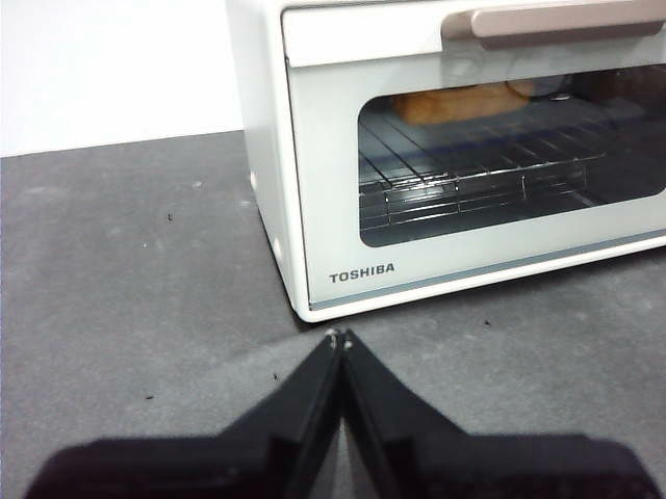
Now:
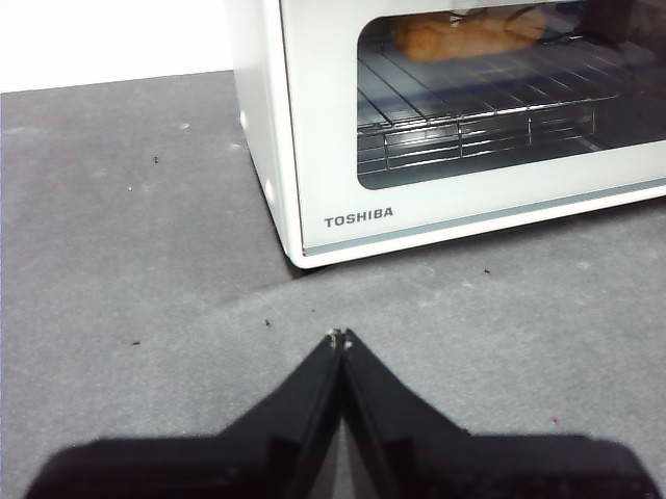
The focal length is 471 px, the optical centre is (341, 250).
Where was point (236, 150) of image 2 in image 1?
[246, 206]
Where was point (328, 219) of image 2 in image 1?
[333, 275]
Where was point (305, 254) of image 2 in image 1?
[311, 308]
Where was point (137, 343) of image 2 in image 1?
[151, 397]
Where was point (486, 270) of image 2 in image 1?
[487, 322]
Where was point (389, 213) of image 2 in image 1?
[391, 269]
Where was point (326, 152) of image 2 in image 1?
[330, 214]
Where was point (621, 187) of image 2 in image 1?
[613, 240]
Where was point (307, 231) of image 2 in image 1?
[313, 286]
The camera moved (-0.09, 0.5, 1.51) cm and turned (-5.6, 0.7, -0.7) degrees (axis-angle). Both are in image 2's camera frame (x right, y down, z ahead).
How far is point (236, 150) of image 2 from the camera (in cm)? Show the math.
Same point in image 1: (246, 206)
Lens distortion: small
With the camera's turn undone = (246, 206) rotated by (5.6, -0.7, 0.7) degrees = (239, 158)
Parallax in y = 158 − 150 = 8 px, too small to triangulate
Depth ≈ 45.5 cm
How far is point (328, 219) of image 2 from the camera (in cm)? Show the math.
Same point in image 1: (333, 275)
Lens distortion: small
With the camera's turn undone = (333, 275) rotated by (5.6, -0.7, 0.7) degrees = (327, 229)
Parallax in y = 229 − 219 = 10 px
Pixels from centre = 229 − 250 = -21 px
Depth = (focal length × move down − pixels from centre × move ahead) ÷ parallax = (471 × 0.5 − (-21) × 1.51) ÷ 10 = (235.5 − (-31.71)) ÷ 10 = 267.21 ÷ 10 = 26.7 cm
